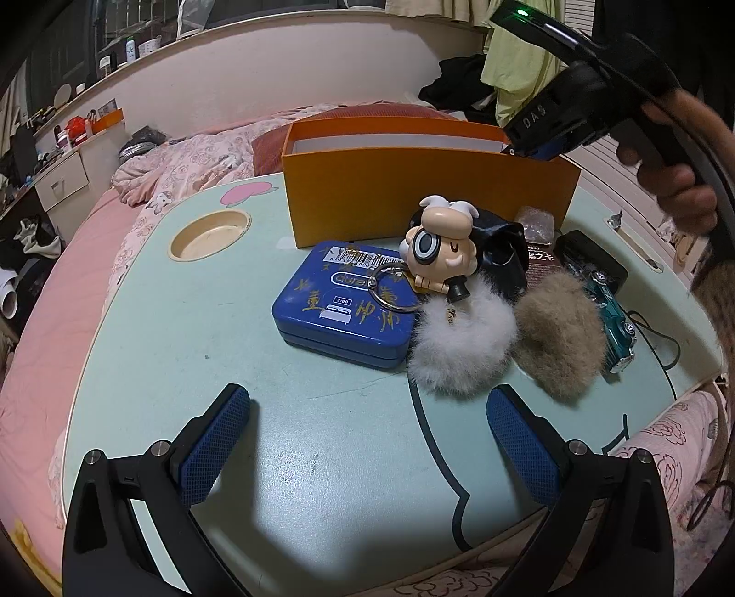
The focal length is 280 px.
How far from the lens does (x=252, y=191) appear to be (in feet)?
0.871

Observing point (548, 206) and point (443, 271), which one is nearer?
point (443, 271)

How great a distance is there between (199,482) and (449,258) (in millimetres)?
121

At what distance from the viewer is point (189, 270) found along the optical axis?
6.93 inches

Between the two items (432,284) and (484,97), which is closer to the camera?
(432,284)

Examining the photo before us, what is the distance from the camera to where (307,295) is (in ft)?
0.423

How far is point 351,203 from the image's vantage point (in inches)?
7.19

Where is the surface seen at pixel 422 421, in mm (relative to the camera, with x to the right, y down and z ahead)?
(23, 47, 108)

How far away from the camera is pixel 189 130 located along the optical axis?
3.155 feet

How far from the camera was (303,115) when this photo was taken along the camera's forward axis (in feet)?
2.927

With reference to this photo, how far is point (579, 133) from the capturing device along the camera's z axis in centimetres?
15.5

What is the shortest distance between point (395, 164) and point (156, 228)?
0.245 metres

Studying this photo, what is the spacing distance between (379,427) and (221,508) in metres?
0.074

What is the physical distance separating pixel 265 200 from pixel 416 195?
0.147 m

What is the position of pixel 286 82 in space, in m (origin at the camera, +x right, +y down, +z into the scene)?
(-0.364, -1.022, 0.946)

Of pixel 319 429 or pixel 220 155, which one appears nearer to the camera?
pixel 319 429

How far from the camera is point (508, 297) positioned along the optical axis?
124mm

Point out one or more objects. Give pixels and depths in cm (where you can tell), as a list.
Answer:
- cartoon figure keyring [440, 248]
- pink bed [46, 298]
- white fur pompom [459, 344]: 10.6 cm
- brown fur pompom [560, 335]: 9.7 cm
- blue tin [340, 307]: 12.4 cm
- teal toy car [620, 326]
